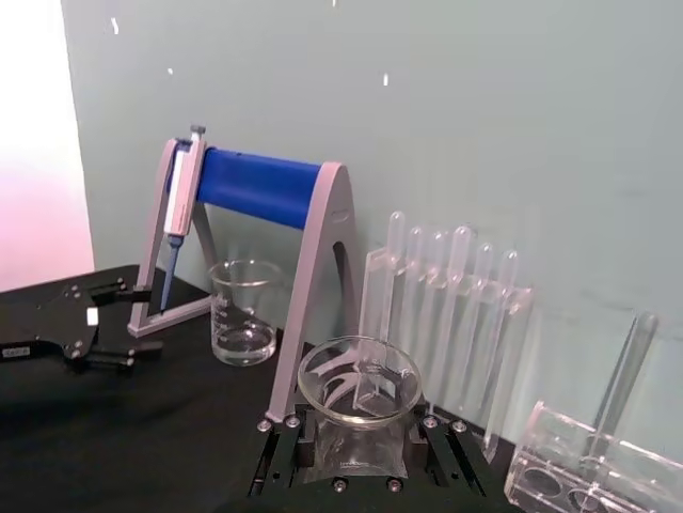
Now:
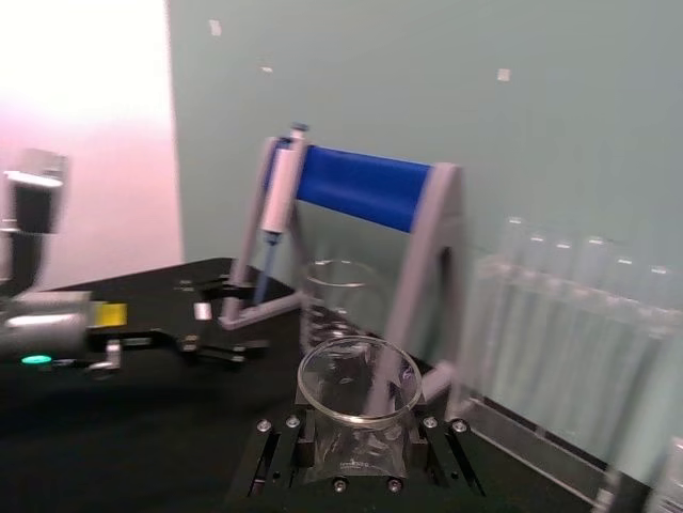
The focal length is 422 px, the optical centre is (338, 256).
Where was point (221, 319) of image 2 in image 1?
[130, 326]
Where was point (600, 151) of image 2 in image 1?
[467, 152]
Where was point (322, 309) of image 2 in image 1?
[228, 309]
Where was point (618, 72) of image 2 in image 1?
[476, 82]
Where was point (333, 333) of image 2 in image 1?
[246, 333]
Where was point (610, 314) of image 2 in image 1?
[477, 296]
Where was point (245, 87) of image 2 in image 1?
[148, 89]
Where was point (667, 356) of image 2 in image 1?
[528, 330]
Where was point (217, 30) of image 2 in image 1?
[115, 29]
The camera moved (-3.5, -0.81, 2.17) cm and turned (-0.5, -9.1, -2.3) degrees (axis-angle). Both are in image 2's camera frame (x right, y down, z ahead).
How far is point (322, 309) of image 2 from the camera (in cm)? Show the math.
Same point in image 1: (228, 309)
Lens distortion: small
With the camera's turn undone = (228, 309) rotated by (0.5, 9.1, 2.3) degrees = (295, 301)
Disparity in x = 295 − 322 = -27 px
Pixels from centre = 295 − 338 = -43 px
Depth = (focal length × move right − pixels from centre × move ahead) ÷ disparity = (422 × (-3.5) − (-43) × 2.17) ÷ (-27) = (-1477 − (-93.31)) ÷ (-27) = -1383.69 ÷ (-27) = 51.2 cm
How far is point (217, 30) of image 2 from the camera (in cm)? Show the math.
Same point in image 1: (115, 29)
Lens distortion: small
With the camera's turn undone = (115, 29) rotated by (0.5, 9.1, 2.3) degrees = (202, 32)
Disparity in x = 202 − 217 = -15 px
Pixels from centre = 202 − 338 = -136 px
Depth = (focal length × move right − pixels from centre × move ahead) ÷ disparity = (422 × (-3.5) − (-136) × 2.17) ÷ (-15) = (-1477 − (-295.12)) ÷ (-15) = -1181.88 ÷ (-15) = 78.8 cm
